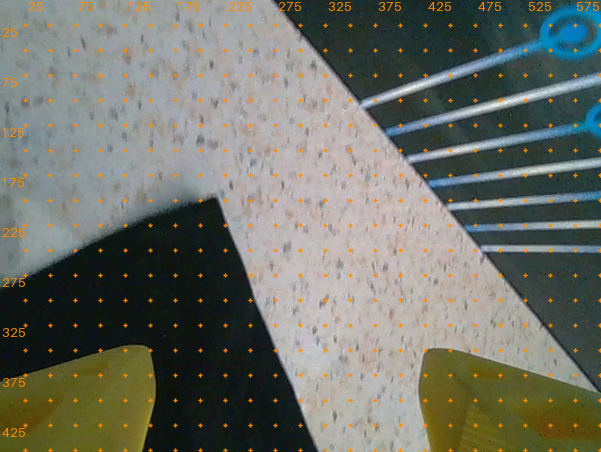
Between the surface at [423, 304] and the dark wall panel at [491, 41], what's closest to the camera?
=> the dark wall panel at [491, 41]
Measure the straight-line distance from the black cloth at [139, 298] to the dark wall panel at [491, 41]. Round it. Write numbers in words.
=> fourteen centimetres
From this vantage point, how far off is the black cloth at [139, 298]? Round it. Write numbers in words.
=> fourteen centimetres
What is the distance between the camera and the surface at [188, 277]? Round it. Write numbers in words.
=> fifteen centimetres
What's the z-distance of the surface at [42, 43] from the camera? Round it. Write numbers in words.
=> twelve centimetres
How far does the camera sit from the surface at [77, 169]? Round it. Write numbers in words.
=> thirteen centimetres
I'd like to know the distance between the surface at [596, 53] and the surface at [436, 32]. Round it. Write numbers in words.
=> five centimetres
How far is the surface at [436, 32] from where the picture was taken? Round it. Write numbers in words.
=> fifteen centimetres
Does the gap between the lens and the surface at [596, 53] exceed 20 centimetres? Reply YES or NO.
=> NO
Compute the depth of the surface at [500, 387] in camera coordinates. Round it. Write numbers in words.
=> eight centimetres
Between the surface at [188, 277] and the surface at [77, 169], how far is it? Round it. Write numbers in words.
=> five centimetres
